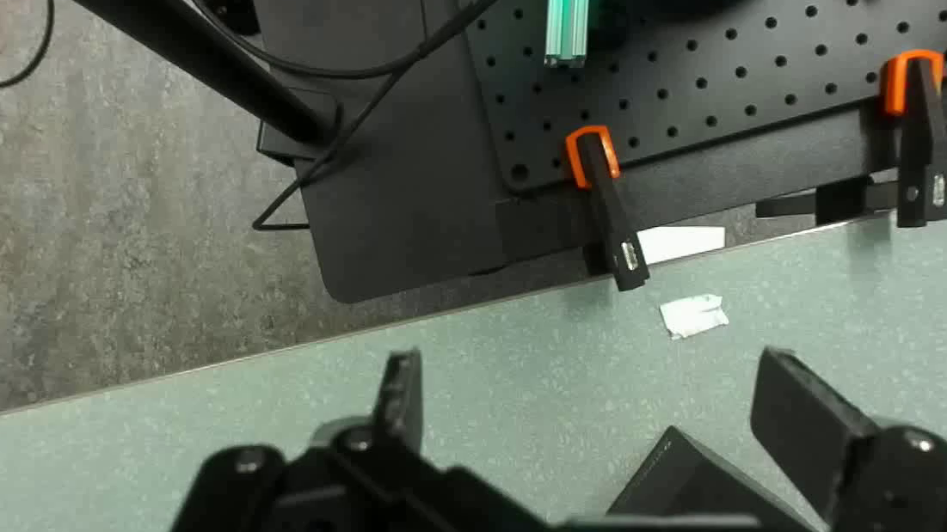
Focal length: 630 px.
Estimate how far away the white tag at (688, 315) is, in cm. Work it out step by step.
Actual size ≈ 4.2 cm
Edge pixels: (664, 323), (722, 306)
Size in the image = √((722 − 664)² + (323 − 306)²) = 60 px
Distance from the camera = focal length × actual size ÷ size in the image = 630 × 4.2 ÷ 60 = 44.1 cm
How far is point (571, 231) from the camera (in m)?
0.469
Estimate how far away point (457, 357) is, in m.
0.466
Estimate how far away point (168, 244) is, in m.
1.507
